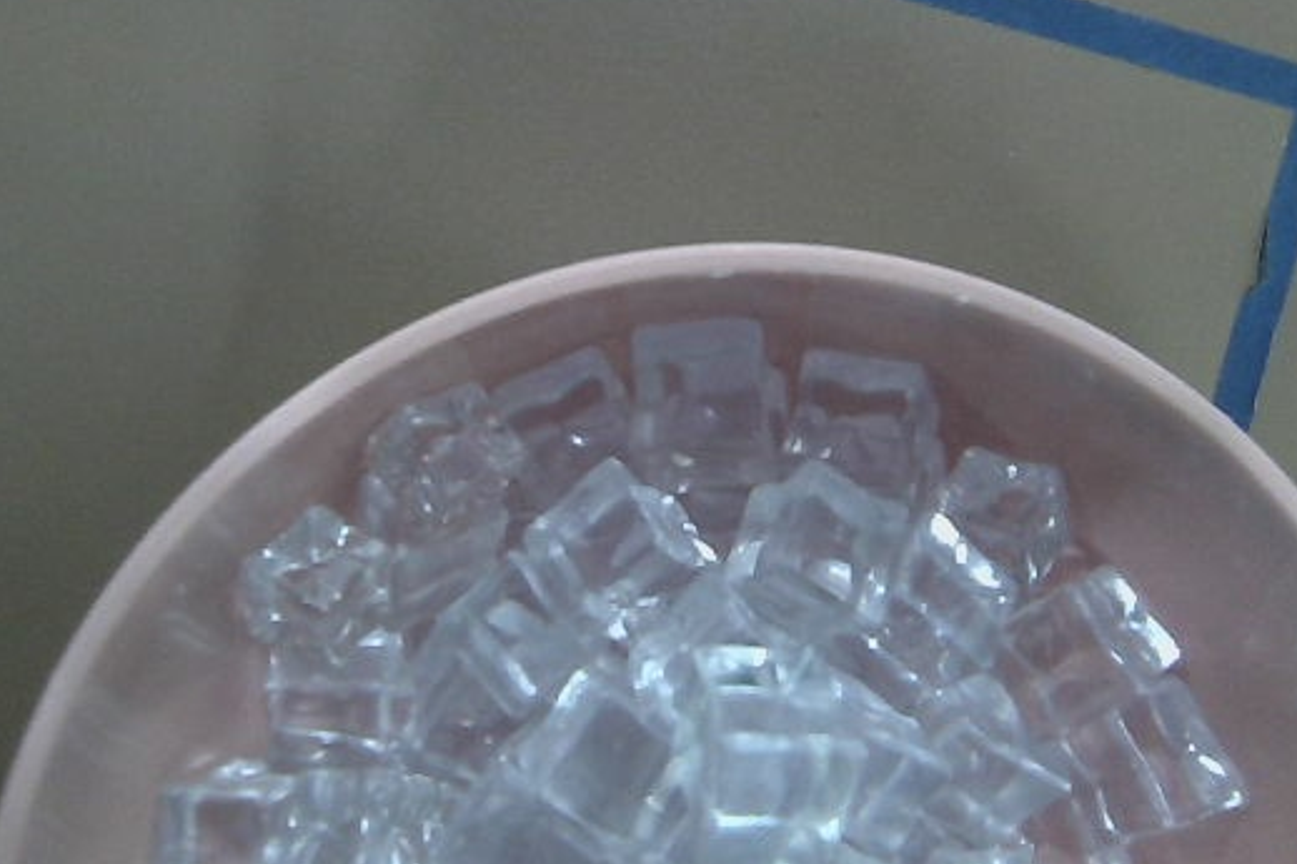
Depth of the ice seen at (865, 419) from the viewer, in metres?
Roughly 0.201 m.
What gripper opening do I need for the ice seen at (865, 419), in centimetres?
Roughly 2.6 cm.
